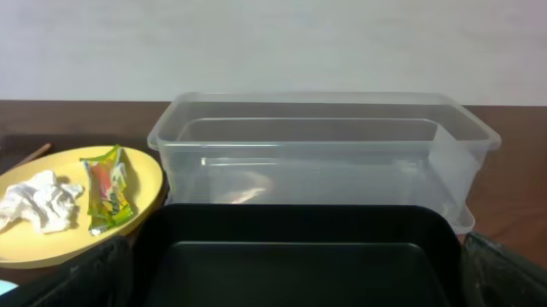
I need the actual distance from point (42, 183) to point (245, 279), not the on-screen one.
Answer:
25 cm
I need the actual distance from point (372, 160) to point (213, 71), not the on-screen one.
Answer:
38 cm
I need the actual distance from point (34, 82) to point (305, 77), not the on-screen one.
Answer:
49 cm
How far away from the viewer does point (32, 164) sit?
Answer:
40 cm
